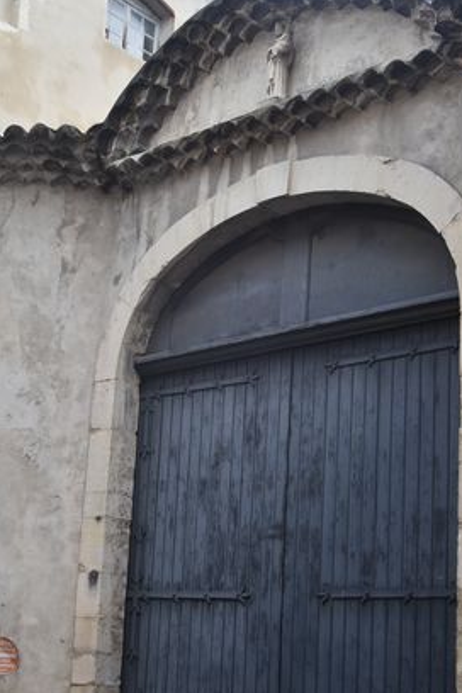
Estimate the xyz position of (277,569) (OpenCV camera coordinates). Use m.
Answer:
(0.28, 1.33, 6.90)

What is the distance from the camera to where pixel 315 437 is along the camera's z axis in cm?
694

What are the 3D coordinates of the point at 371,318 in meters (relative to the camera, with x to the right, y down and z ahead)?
(0.81, -0.16, 6.78)

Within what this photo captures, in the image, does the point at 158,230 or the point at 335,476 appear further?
the point at 158,230

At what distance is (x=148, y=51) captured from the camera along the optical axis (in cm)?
1388

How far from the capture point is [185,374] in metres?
7.92

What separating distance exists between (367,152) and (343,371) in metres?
1.30

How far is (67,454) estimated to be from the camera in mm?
7942

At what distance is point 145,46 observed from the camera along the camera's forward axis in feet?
45.4

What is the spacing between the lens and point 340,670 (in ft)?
21.1

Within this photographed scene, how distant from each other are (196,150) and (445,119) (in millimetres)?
1911

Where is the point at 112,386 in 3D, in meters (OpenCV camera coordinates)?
(-0.80, 0.27, 7.94)

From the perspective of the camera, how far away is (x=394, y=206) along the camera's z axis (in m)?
6.95

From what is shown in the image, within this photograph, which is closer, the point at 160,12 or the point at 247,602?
the point at 247,602

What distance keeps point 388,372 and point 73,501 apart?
2.44 meters

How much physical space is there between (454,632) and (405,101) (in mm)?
3019

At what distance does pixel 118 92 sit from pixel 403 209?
684 centimetres

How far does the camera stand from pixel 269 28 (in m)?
7.88

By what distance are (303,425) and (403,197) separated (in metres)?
1.47

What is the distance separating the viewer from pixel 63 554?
774 cm

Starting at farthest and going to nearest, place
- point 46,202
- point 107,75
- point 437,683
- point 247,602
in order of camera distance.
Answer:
1. point 107,75
2. point 46,202
3. point 247,602
4. point 437,683

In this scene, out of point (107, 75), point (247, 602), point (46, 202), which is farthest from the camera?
point (107, 75)
